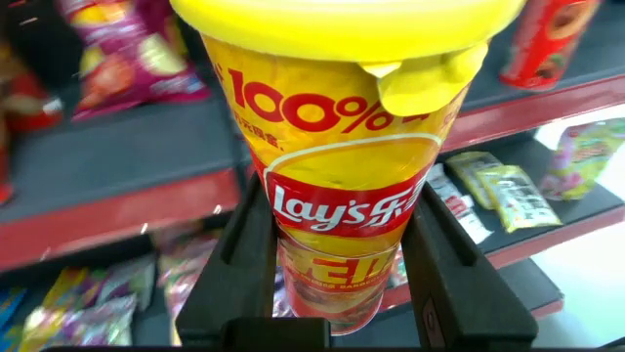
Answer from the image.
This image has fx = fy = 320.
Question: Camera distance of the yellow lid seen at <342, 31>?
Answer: About 42 mm.

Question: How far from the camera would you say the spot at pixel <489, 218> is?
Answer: About 767 mm.

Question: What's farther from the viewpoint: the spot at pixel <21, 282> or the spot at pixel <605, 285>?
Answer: The spot at pixel <605, 285>.

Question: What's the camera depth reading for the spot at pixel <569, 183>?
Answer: About 774 mm.

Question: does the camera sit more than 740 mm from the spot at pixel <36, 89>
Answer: No.

